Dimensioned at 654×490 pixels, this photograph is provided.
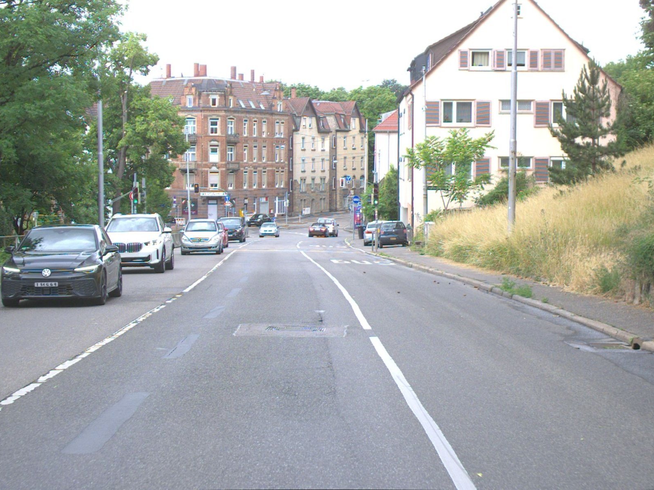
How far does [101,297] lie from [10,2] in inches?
1141

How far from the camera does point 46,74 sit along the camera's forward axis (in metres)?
51.5

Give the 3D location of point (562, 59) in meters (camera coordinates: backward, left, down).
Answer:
(-72.66, -12.20, -9.55)

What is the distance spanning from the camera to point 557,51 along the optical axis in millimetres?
72691

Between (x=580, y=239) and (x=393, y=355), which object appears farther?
(x=580, y=239)

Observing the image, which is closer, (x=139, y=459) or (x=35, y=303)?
(x=139, y=459)

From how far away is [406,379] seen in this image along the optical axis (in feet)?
43.2

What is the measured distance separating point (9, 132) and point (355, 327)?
113ft

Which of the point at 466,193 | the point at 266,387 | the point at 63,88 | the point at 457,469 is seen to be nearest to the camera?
the point at 457,469

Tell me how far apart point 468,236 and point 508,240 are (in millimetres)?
10270

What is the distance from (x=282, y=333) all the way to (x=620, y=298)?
871 centimetres

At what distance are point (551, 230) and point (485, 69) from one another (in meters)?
40.5

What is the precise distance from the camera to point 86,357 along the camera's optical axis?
1508cm

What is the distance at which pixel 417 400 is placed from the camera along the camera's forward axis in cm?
1169

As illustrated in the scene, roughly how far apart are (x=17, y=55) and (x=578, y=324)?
1437 inches

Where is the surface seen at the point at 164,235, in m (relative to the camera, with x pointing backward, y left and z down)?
(-40.24, 4.66, -0.26)

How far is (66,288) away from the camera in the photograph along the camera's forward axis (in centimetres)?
2464

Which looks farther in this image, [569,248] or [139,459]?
[569,248]

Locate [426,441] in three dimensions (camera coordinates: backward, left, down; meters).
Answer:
(-9.51, -0.67, 1.32)

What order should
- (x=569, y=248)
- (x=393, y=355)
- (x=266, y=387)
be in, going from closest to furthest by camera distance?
1. (x=266, y=387)
2. (x=393, y=355)
3. (x=569, y=248)

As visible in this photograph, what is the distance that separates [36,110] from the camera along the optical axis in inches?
1951

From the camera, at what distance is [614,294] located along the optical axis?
25.5 m

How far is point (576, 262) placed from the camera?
1223 inches
